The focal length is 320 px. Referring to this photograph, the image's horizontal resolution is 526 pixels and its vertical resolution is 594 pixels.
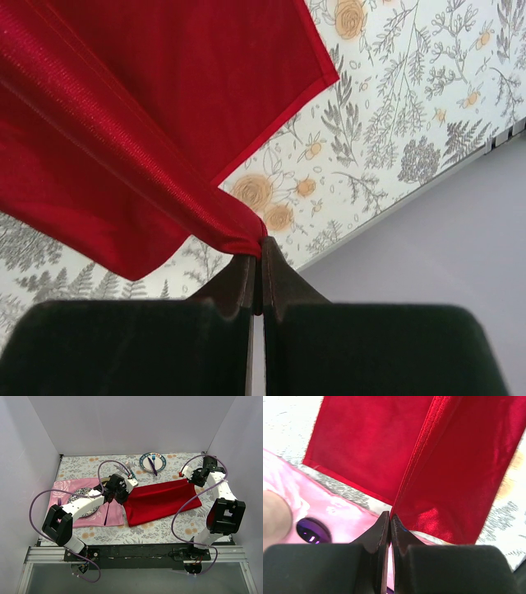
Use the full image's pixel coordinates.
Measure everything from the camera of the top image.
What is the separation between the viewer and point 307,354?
31mm

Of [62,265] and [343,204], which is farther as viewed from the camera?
[343,204]

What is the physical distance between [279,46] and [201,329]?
239mm

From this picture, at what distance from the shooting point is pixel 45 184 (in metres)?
0.201

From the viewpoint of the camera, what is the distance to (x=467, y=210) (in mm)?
387

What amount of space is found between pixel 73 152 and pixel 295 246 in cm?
21.7

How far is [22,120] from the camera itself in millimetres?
183

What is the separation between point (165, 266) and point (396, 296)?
237mm

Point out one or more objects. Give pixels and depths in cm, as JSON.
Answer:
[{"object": "flower-patterned desk", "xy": [395, 124], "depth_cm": 31.4}]

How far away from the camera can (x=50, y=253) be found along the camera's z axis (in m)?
0.238

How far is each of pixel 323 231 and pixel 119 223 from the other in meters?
0.201

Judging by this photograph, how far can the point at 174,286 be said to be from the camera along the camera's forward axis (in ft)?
0.977

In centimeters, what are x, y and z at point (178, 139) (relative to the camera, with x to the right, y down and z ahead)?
(-6.2, -4.5, 23.7)

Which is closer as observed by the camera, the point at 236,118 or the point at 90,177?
the point at 90,177

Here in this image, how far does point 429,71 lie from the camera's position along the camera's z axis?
30.1cm

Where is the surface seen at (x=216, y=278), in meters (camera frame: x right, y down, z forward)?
(-0.014, 0.022, 0.094)

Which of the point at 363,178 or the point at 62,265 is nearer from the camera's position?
the point at 62,265

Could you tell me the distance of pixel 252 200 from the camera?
0.947ft
